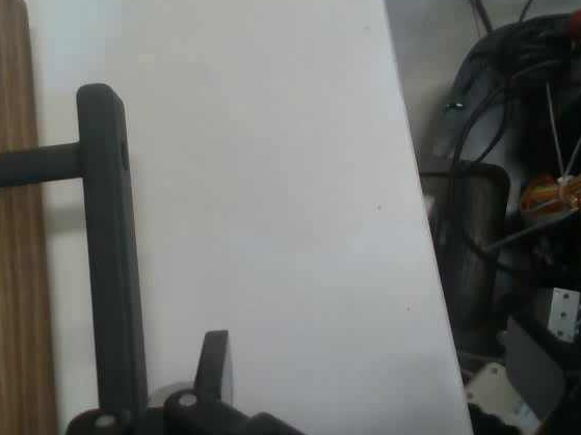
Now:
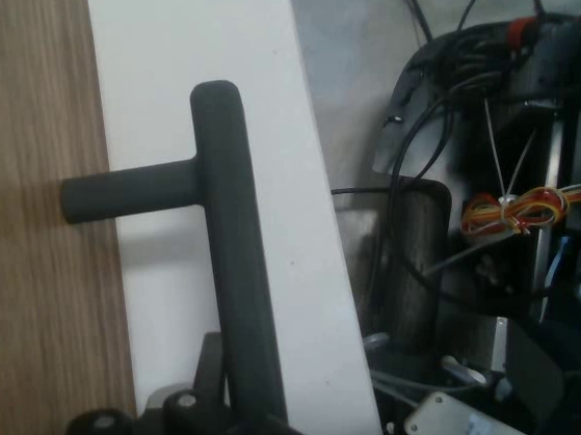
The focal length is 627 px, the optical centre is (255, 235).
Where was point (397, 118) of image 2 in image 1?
[458, 105]
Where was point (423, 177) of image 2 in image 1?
[483, 160]
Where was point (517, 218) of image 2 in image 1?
[575, 195]
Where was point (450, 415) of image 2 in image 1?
[503, 387]
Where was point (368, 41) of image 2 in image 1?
[429, 33]
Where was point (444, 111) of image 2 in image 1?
[504, 98]
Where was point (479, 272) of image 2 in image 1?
[536, 253]
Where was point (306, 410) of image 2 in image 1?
[390, 330]
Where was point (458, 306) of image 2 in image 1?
[515, 284]
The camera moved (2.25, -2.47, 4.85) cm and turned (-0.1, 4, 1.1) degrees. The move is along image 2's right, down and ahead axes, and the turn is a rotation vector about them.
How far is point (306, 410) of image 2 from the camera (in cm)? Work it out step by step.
Same point in image 1: (390, 330)
Lens distortion: small
Without the rotation = (390, 330) rotated by (0.1, -4, -1.1) degrees = (347, 326)
Parallax in y = 326 - 410 = -84 px
Pixels from centre = 326 - 235 = 91 px
Depth = (focal length · move down - pixels from centre · move ahead) / parallax = (627 · (-2.47) - 91 · 4.85) / (-84) = (-1548.69 - 441.35) / (-84) = -1990.04 / (-84) = 23.7 cm
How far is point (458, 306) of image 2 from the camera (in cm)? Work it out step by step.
Same point in image 1: (515, 284)
Lens distortion: small
Without the rotation = (515, 284) rotated by (0.1, -4, -1.1) degrees = (466, 277)
Parallax in y = 277 - 306 = -29 px
Pixels from centre = 277 - 235 = 42 px
Depth = (focal length · move down - pixels from centre · move ahead) / parallax = (627 · (-2.47) - 42 · 4.85) / (-29) = (-1548.69 - 203.7) / (-29) = -1752.39 / (-29) = 60.4 cm
